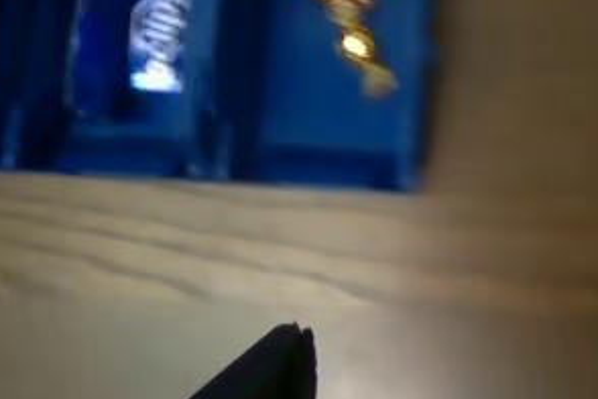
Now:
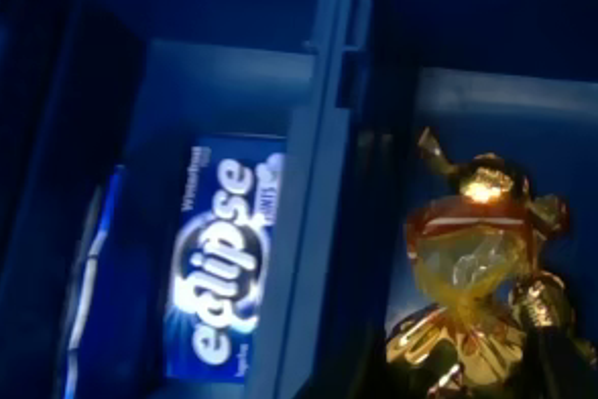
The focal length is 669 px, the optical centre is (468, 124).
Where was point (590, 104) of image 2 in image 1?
out of view
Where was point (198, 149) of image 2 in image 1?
out of view
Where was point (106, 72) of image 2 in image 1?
out of view
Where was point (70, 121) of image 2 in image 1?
out of view
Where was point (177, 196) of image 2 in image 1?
out of view
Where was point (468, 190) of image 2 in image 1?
out of view
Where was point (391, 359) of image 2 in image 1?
on the gripper
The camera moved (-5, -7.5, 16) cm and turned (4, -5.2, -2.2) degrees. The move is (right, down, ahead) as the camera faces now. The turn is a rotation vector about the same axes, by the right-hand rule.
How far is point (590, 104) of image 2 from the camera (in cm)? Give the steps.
Match in image 1: out of view, so can't triangulate
Estimated depth: about 23.7 cm
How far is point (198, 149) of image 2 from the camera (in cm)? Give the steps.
Match in image 1: out of view, so can't triangulate
Estimated depth: about 21.3 cm
